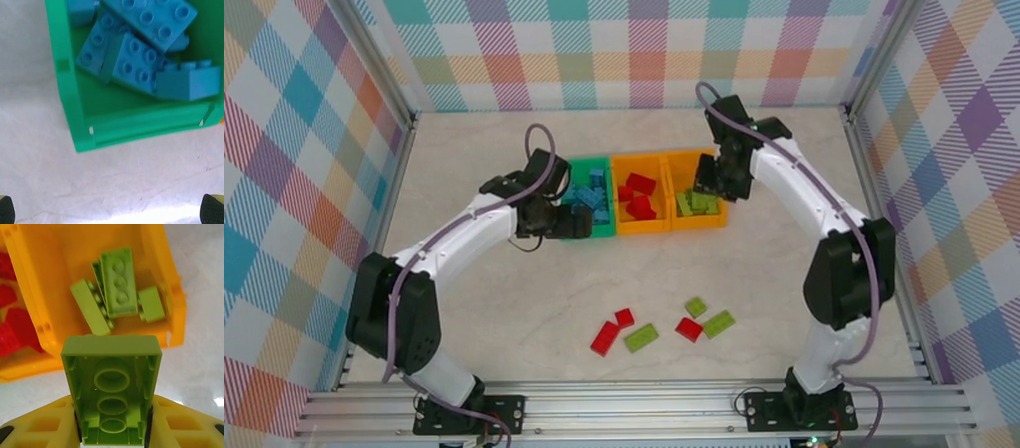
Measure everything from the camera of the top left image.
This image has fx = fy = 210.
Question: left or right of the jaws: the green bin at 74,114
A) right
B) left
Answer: B

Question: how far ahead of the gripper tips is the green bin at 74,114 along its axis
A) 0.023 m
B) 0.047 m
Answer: B

